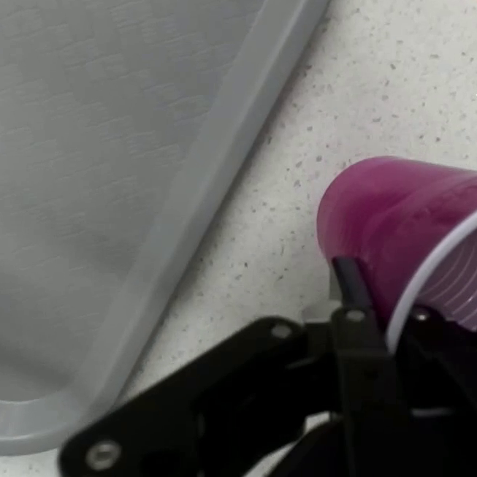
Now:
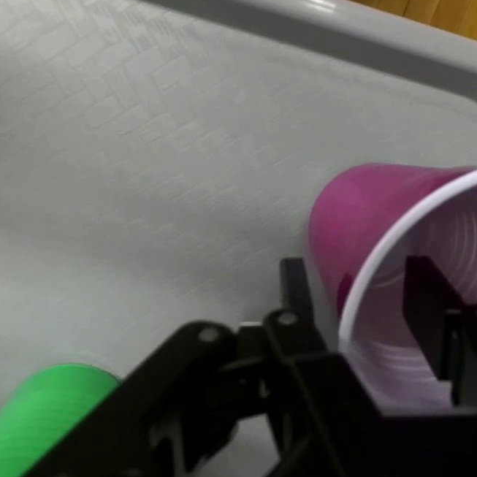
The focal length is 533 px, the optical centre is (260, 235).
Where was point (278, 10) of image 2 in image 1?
out of view
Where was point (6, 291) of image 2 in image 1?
out of view
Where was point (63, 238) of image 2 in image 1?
out of view
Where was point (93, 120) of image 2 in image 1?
out of view
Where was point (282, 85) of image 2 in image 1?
out of view
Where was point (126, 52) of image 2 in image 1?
out of view
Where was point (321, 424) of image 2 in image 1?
on the gripper
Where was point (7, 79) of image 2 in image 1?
out of view
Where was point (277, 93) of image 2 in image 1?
out of view
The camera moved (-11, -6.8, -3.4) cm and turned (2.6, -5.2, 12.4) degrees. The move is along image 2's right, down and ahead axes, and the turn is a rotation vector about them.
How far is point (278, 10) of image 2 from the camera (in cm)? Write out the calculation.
In image 1: out of view, so can't triangulate
Depth by eye ~ 20.5 cm
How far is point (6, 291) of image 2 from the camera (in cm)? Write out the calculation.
In image 1: out of view, so can't triangulate
Depth by eye ~ 23.7 cm
